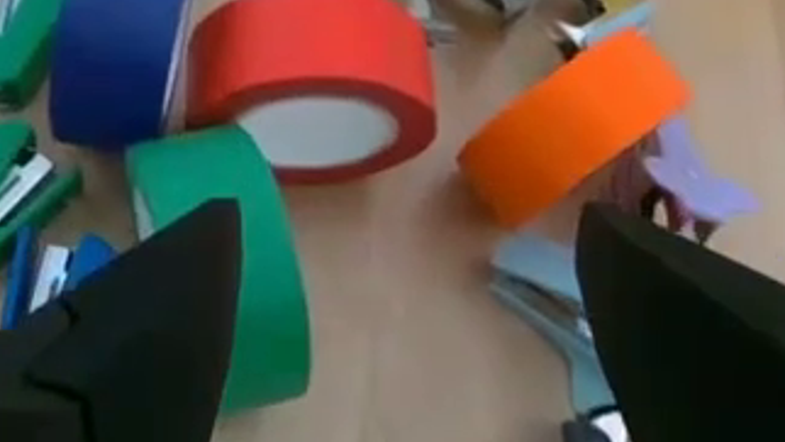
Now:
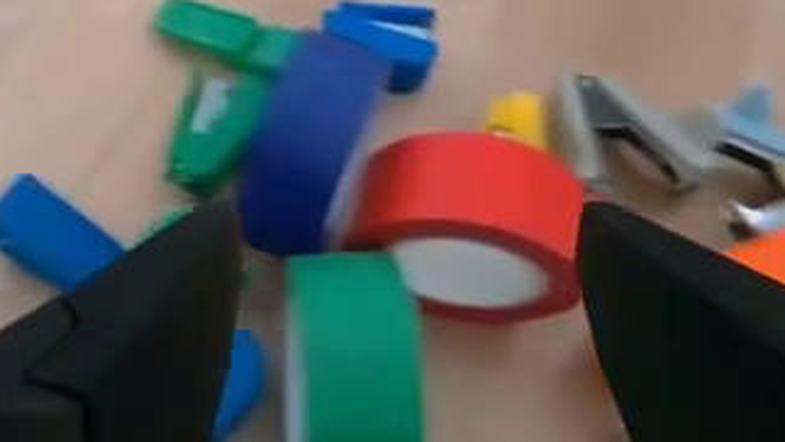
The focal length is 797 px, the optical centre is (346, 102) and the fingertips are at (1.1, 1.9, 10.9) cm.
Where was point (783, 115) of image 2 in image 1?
out of view
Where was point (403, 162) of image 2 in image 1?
[233, 27]
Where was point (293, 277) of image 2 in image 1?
[135, 169]
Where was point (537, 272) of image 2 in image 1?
[388, 118]
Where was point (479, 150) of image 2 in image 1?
[312, 2]
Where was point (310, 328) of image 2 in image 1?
[165, 217]
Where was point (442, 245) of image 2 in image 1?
[290, 107]
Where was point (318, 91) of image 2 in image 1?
out of view
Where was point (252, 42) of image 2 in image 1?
out of view
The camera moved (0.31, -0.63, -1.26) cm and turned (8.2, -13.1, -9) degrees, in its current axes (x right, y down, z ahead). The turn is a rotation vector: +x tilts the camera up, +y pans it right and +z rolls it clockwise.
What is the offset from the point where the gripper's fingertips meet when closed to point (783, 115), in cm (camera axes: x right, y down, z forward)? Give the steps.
Same point in image 1: out of view, so can't triangulate
Depth by eye ~ 28.3 cm
Right of the camera ~ 15.7 cm
Down from the camera ~ 0.5 cm
Offset = (right, down, depth) - fingertips = (15.7, 0.5, 28.3) - (1.1, 1.9, 10.9) = (14.6, -1.4, 17.4) cm
Would the fingertips close on that exact spot? no
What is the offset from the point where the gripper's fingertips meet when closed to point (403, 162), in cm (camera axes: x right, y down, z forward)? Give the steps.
Same point in image 1: (233, 27)
Lens distortion: small
Without the rotation = (233, 27) rotated by (-8.2, 13.1, 9) degrees = (420, 139)
Disparity in y = 139 - 162 = -23 px
Pixels from centre = 139 - 102 = 37 px
Depth = (focal length * move down - pixels from centre * move ahead) / disparity = (797 * (-0.63) - 37 * (-1.26)) / (-23) = (-502.11 - (-46.62)) / (-23) = -455.49 / (-23) = 19.8 cm
Right of the camera = (x - centre x) * depth / focal length = (403 - 346) * 19.8 / 797 = 1.4 cm
Down from the camera = (y - centre y) * depth / focal length = (162 - 102) * 19.8 / 797 = 1.5 cm
Offset = (right, down, depth) - fingertips = (1.4, 1.5, 19.8) - (1.1, 1.9, 10.9) = (0.3, -0.4, 8.9) cm
Would the fingertips close on that exact spot? no
